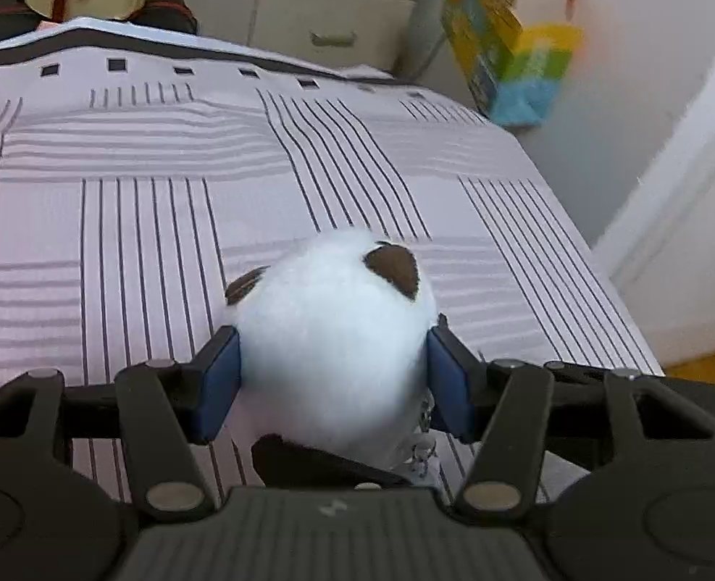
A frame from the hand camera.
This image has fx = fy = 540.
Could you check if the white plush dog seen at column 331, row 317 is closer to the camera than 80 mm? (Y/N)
N
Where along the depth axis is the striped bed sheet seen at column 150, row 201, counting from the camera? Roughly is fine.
Roughly 284 mm.
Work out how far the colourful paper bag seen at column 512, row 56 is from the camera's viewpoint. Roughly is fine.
That's 635 mm.
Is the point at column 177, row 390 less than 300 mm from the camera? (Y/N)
Y
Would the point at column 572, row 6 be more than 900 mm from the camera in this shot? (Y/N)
N
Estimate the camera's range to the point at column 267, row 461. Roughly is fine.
Around 143 mm.
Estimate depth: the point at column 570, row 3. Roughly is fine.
Roughly 636 mm from the viewpoint.
